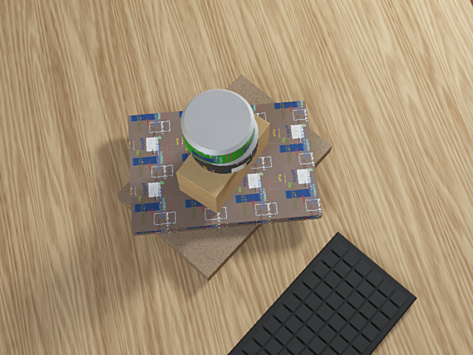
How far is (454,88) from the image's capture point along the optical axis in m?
0.96

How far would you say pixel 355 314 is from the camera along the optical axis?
819 millimetres

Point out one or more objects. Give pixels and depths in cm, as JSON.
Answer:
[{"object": "book", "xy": [255, 197], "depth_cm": 85.7}]

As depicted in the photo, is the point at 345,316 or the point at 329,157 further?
the point at 329,157

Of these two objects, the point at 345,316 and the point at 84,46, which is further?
the point at 84,46

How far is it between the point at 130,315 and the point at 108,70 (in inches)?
14.30

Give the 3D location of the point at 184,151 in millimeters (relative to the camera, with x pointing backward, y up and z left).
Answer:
(-882, 34, 70)

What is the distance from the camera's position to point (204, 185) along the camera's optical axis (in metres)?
0.80

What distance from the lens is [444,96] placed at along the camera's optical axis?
0.95 meters

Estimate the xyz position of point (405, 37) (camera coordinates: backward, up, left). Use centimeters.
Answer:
(-98.9, 21.1, -25.5)

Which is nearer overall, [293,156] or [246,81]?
[293,156]

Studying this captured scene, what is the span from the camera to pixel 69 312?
839 millimetres

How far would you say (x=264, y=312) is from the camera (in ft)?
2.75

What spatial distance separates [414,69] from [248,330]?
452mm

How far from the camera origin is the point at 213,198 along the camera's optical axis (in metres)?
0.80

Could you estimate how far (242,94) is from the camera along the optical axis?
931mm

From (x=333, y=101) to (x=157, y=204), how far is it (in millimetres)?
298

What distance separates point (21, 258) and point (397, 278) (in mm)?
495
